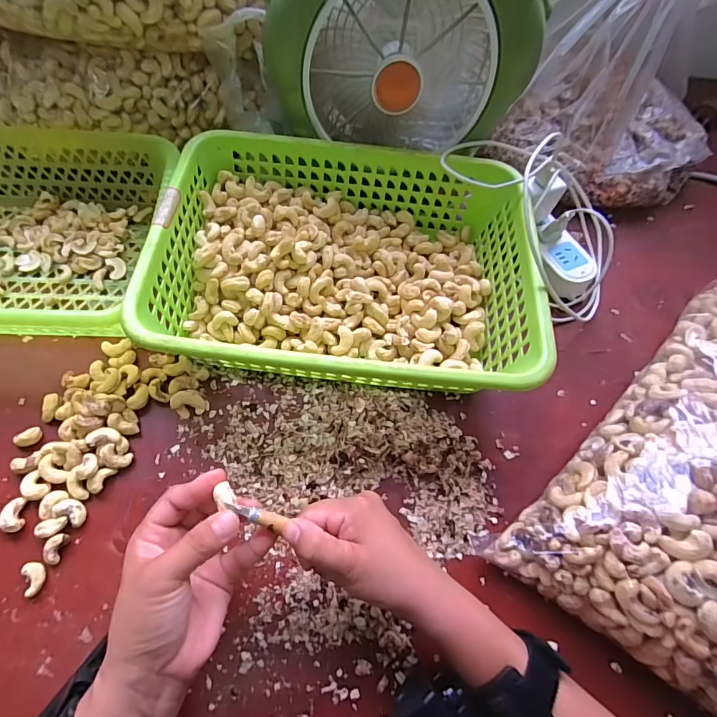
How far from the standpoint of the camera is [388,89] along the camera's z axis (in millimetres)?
413

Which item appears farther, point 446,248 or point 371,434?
point 446,248

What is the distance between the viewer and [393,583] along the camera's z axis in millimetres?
253

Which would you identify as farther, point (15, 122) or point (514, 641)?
point (15, 122)

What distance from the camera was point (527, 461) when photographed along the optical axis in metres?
0.403

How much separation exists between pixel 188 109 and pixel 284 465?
1.367 ft

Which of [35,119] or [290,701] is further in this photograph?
[35,119]

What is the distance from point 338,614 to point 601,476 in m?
0.231

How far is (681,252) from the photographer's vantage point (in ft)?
1.851

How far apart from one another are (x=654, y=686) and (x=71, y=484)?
48.2 cm

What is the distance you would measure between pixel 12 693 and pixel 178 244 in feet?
1.216

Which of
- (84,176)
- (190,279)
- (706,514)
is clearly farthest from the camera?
(84,176)

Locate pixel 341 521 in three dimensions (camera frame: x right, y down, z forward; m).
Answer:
(-0.013, 0.107, 0.267)

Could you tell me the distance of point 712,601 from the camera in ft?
0.925

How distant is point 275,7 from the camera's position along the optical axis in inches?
14.61

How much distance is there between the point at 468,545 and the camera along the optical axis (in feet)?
1.158

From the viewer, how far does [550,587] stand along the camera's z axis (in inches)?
12.88

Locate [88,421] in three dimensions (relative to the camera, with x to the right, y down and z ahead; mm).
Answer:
(-238, 56, 337)

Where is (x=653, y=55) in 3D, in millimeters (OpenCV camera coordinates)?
(332, -345, 507)

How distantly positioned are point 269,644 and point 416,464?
18.2 cm

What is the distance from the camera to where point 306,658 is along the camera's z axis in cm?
30.1

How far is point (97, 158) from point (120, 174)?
26mm

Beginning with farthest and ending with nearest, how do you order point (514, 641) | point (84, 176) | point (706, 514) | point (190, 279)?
point (84, 176) > point (190, 279) > point (706, 514) > point (514, 641)
